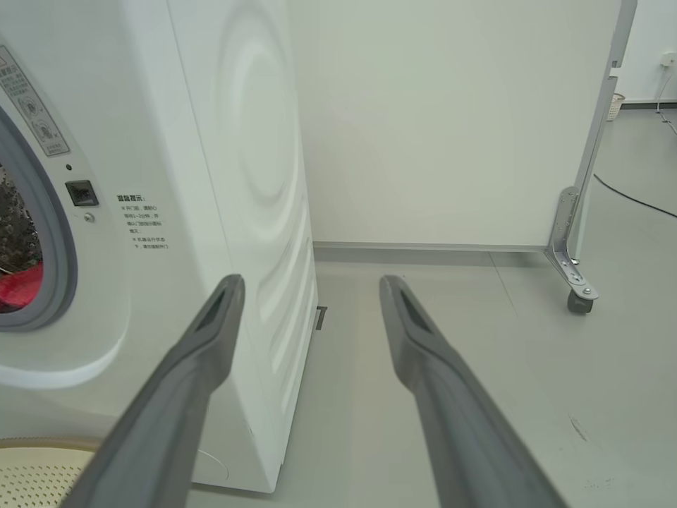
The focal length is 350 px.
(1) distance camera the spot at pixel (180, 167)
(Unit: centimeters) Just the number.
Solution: 24.4
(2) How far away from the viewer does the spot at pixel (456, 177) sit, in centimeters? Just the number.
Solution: 87.8
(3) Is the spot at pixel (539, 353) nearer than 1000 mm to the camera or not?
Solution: yes
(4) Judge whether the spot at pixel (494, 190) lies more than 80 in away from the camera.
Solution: no
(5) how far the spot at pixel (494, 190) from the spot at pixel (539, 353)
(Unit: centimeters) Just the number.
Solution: 38.6
